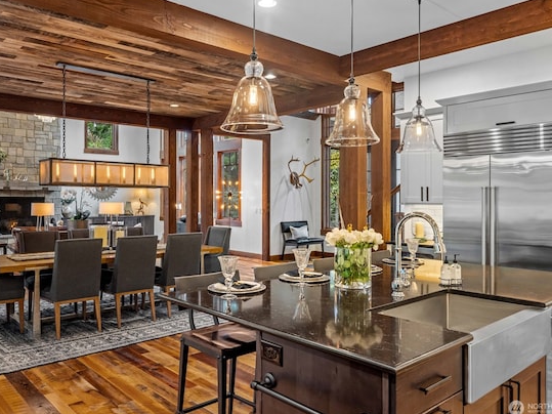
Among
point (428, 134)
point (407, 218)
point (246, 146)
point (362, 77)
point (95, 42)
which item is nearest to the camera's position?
point (407, 218)

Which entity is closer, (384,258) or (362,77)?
(384,258)

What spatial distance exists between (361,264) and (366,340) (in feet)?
2.65

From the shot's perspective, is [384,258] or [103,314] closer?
[384,258]

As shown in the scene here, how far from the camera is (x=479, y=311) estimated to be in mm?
2298

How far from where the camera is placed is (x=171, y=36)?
3280 mm

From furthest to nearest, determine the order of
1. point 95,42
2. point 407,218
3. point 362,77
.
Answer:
point 362,77
point 95,42
point 407,218

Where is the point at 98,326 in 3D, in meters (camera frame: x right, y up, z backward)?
(-1.80, -1.21, -4.46)

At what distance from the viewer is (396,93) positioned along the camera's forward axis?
846 centimetres

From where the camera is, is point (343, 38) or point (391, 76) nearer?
point (343, 38)

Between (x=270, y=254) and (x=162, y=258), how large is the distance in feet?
14.7

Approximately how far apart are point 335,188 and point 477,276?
7.08 meters

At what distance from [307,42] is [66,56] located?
2.40m

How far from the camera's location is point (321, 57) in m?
4.36

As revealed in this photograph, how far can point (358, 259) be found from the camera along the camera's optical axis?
2250 mm

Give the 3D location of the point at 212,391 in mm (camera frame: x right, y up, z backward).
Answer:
(-441, -1280, -3066)

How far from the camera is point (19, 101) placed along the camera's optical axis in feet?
19.7

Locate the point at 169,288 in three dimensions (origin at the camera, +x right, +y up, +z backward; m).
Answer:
(-1.25, -0.95, -5.17)

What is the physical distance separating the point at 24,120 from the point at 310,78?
9722 millimetres

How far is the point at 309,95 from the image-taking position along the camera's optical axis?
590 centimetres

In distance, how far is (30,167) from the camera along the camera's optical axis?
1141cm

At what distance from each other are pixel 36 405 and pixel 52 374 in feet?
1.76

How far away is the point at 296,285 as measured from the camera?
248 cm
